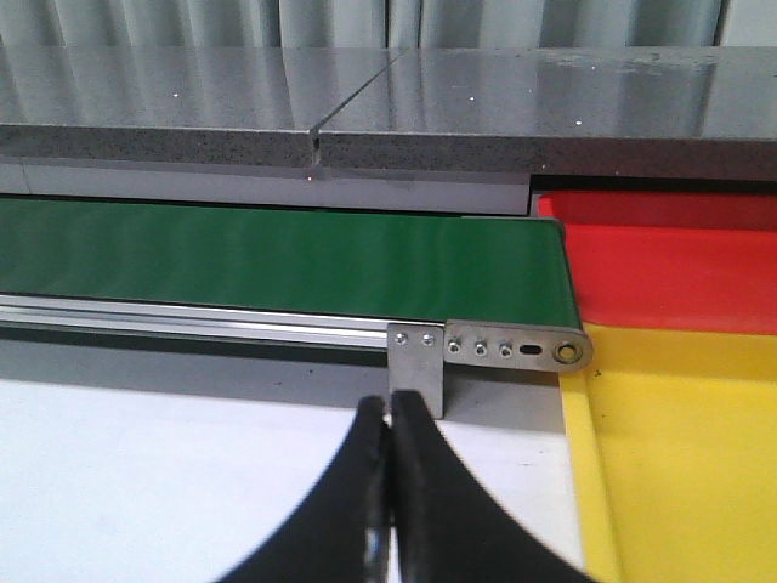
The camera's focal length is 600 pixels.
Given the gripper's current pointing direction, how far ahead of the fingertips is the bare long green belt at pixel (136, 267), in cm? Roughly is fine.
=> Something like 29 cm.
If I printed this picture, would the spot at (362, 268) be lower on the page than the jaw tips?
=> No.
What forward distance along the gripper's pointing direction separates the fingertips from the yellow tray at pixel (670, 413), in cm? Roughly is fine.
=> Around 22 cm forward.
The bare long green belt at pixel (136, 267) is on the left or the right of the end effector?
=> Left for the bare long green belt at pixel (136, 267).
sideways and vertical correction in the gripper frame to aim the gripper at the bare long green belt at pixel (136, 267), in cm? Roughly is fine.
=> The in-plane displacement from the gripper axis to the bare long green belt at pixel (136, 267) amounts to 17 cm to the left and 7 cm down.
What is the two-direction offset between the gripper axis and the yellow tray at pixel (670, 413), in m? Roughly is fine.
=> In the tool frame, pointing the fingers straight at the yellow tray at pixel (670, 413) calls for a shift of 0.17 m to the right and 0.13 m down.
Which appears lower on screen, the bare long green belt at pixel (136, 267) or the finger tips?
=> In the shot, the finger tips appear lower than the bare long green belt at pixel (136, 267).
